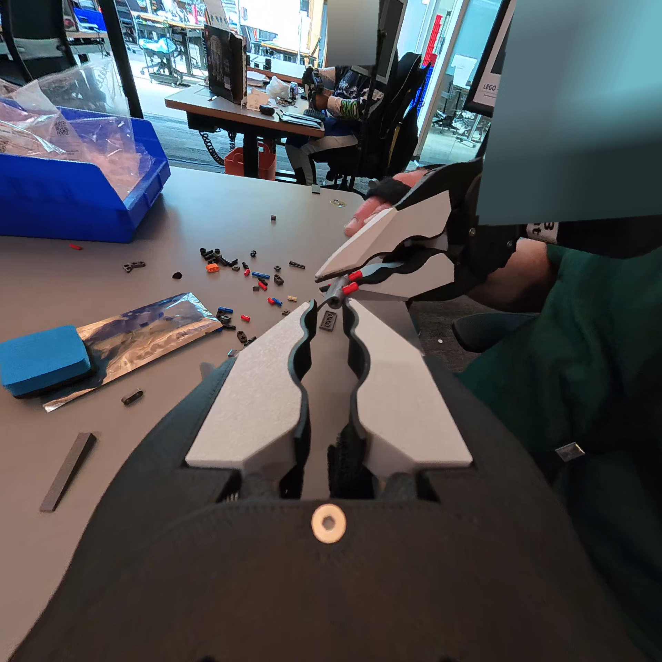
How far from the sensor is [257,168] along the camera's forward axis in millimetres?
1571

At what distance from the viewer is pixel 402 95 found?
1.67m

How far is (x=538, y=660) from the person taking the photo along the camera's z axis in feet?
0.12

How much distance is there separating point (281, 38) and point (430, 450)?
20.179 ft

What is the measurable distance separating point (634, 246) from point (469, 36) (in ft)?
14.80

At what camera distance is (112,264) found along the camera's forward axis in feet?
1.14

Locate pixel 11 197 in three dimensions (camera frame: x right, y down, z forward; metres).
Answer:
(-0.362, -0.152, 0.315)

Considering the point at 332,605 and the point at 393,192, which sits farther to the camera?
the point at 393,192

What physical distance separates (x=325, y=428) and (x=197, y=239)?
0.34 meters

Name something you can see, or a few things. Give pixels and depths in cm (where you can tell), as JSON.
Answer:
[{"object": "grey table", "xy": [200, 200], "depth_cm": 50.4}, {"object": "grey beam", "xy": [337, 292]}]

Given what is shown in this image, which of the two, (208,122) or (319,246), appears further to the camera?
(208,122)

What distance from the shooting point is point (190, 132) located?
3154 mm

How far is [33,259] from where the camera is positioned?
33.1 cm

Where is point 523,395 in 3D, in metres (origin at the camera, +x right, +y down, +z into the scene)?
(0.170, 0.057, 0.245)

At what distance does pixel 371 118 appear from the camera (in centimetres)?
172.5

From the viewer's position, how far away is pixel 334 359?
0.30 meters

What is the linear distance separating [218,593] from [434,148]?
5289 mm
